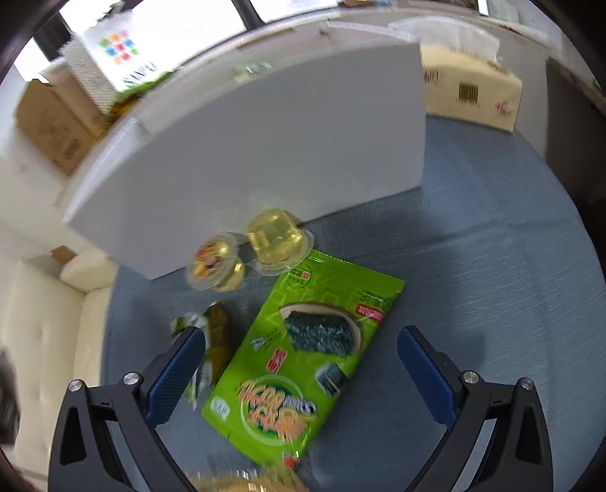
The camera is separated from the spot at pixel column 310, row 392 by 11.3 cm.
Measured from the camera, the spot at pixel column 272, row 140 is 11.5 cm away.
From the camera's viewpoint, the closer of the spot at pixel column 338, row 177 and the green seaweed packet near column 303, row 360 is the green seaweed packet near column 303, row 360.
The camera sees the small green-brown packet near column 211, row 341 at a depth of 13.5 cm.
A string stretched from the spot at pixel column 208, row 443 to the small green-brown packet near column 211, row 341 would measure 8.7 cm.
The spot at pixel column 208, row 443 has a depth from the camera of 12.5 cm.
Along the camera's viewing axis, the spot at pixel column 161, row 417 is 6.0 cm out.
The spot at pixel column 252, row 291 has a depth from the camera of 17.2 cm.
